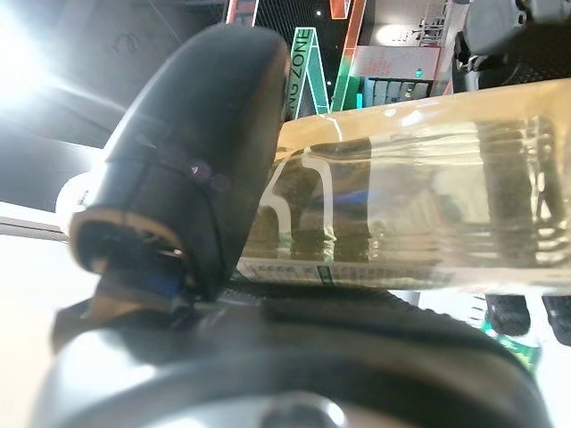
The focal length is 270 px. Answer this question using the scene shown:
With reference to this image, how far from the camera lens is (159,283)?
53mm

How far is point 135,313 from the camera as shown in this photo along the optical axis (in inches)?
2.08

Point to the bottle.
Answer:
(429, 187)
